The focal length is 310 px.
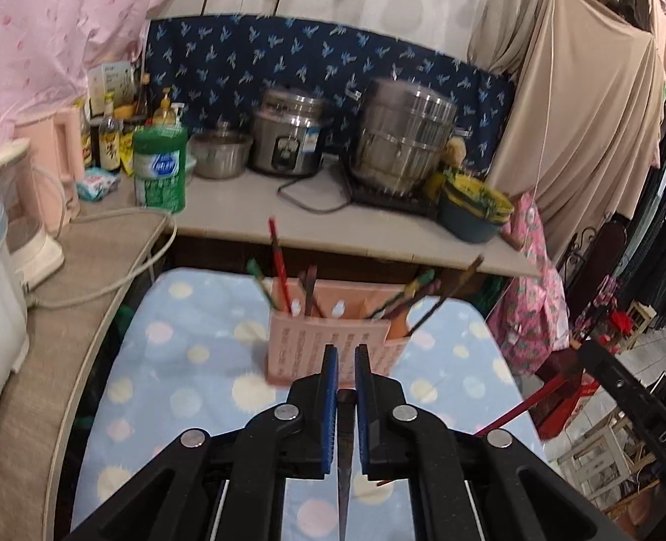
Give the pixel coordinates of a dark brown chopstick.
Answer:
(343, 472)

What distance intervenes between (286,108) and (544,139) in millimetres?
997

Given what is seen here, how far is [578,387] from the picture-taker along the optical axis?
2.806ft

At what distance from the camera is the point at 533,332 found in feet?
3.10

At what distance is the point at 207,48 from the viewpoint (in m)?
0.81

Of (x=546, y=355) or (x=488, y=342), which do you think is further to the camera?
(x=546, y=355)

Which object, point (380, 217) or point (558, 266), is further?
point (558, 266)

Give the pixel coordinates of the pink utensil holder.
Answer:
(325, 343)

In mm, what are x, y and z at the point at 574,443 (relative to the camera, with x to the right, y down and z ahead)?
(1352, 982, 1106)

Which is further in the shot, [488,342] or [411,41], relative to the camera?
[411,41]

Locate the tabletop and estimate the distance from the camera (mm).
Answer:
[186, 398], 351 mm

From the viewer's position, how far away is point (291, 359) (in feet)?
1.22

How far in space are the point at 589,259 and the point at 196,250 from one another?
162.6 centimetres

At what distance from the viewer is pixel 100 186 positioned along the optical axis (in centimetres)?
59.9

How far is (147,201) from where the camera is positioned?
562 mm

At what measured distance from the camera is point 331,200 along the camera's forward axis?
2.761ft

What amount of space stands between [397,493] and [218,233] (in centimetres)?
57.1

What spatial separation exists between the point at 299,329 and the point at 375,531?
266 mm

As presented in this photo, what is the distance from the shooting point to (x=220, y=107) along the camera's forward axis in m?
0.98

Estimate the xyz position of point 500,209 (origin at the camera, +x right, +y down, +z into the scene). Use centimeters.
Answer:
(47.3, -17.4, 76.2)
